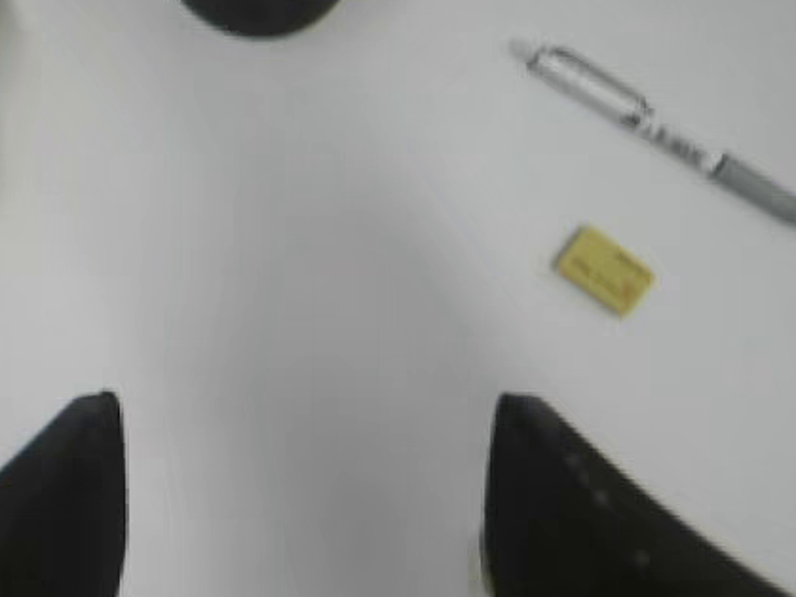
Operator check: the yellow eraser left or right of TCP?
right
The gripper must shift which way to line up with the pen at 553,63, left or right?
right
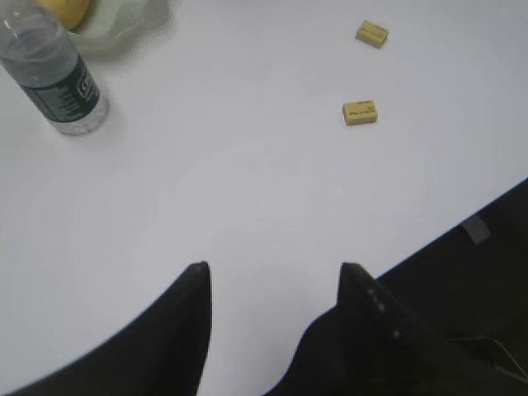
Operator check: the yellow eraser at 371,33 left or right of TCP?
right
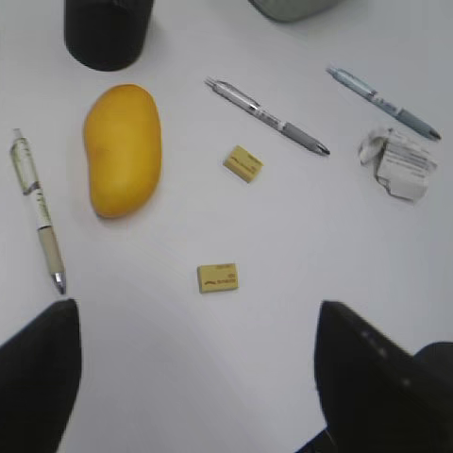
Operator check: the small yellow eraser at 219,277 left or right of TCP?
right
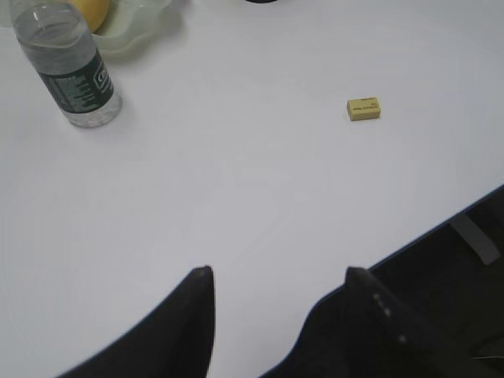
Operator check: the small yellow eraser left or right of TCP?
right
